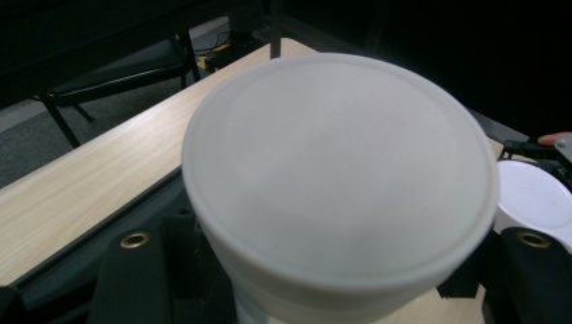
Tell me the distance from the viewpoint to the spot at pixel [150, 124]. [centimetres]
Answer:
Maybe 37.7 centimetres.
Say the depth of the spot at pixel [119, 176]. [centimetres]
Answer:
Close to 32.9 centimetres.
What depth does the camera see the spot at pixel [136, 203] at? [centimetres]
Answer:
The camera is 30.4 centimetres from the spot at pixel [136, 203].
Find the real distance, not the image one, between the spot at pixel [150, 124] and the spot at pixel [165, 50]. [centimetres]
Answer:
approx 61.7 centimetres
does the spot at pixel [513, 169] exceed 10 centimetres in distance from the camera
Yes or no?
Answer:
Yes
Depth check: which is nearer the camera, the spot at pixel [46, 177] or the spot at pixel [165, 50]?
Answer:
The spot at pixel [46, 177], by the look of it.
If you measured straight from the spot at pixel [513, 169] to the spot at pixel [119, 176] with a ruler, what would you get? [centimetres]
Answer:
Somewhere around 37.2 centimetres.
Say whether the spot at pixel [41, 281] is located less than 43 centimetres from the camera that shot this. Yes or no?
Answer:
Yes
